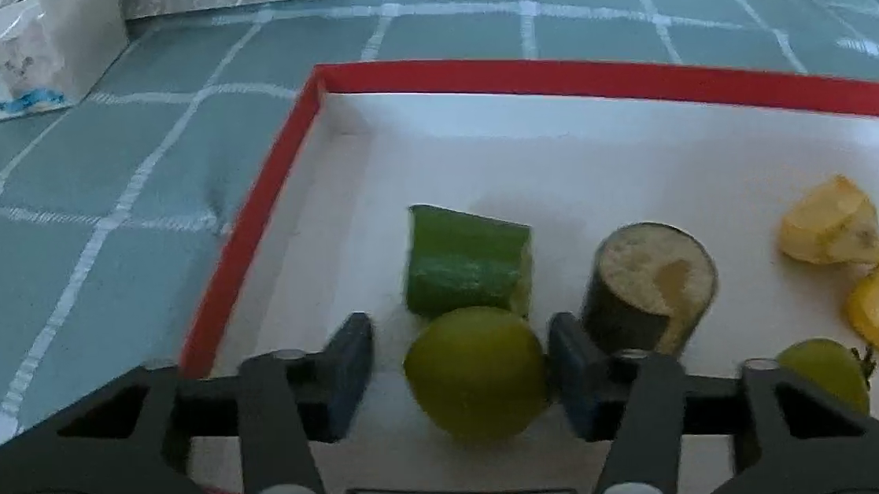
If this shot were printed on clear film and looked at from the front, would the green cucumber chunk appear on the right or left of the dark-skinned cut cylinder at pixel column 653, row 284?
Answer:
left
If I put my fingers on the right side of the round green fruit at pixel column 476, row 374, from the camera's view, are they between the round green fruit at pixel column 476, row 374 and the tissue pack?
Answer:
no
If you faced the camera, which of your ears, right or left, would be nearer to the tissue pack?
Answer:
right
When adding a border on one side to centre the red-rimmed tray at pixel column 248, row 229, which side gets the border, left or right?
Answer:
left
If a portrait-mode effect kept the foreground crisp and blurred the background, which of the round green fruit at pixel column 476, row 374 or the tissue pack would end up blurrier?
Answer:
the tissue pack
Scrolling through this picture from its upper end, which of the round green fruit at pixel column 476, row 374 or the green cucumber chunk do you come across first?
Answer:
the green cucumber chunk
